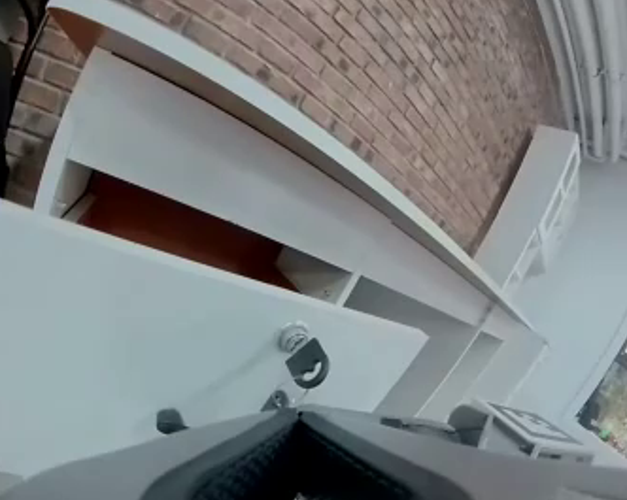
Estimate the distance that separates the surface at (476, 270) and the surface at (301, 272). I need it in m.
0.247
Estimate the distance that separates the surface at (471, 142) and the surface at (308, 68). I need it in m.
0.940
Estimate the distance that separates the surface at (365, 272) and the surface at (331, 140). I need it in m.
0.204
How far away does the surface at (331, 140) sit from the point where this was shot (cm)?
18.7
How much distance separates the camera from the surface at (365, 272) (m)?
0.355
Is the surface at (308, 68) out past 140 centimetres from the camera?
No.
